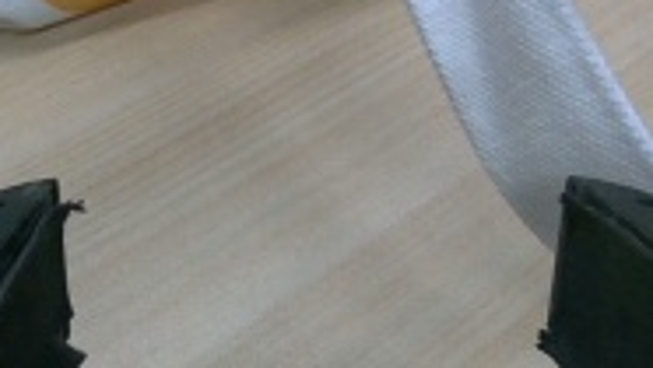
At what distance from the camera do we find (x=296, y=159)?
0.159 m

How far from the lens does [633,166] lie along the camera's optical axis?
94mm

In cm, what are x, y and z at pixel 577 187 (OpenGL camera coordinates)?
(3.0, 0.0, -9.4)

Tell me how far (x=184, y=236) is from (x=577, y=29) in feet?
0.262

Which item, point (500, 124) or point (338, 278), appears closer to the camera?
point (500, 124)

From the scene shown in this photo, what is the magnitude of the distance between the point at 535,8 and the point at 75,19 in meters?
0.109

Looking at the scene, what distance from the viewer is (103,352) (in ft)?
0.437

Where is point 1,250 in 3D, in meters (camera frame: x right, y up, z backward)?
(-0.034, -0.007, -0.076)

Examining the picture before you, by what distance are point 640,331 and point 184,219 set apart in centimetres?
9.0

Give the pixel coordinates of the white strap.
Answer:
(489, 50)

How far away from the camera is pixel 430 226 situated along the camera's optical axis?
154 mm

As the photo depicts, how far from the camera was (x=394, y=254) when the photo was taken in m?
0.150

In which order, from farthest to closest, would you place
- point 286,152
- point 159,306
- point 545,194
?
point 286,152 > point 159,306 > point 545,194

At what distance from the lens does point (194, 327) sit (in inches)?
5.41

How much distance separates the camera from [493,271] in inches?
5.91

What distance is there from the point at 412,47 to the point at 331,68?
0.79 inches

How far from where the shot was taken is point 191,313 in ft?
0.456

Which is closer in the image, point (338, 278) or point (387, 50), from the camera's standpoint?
point (338, 278)
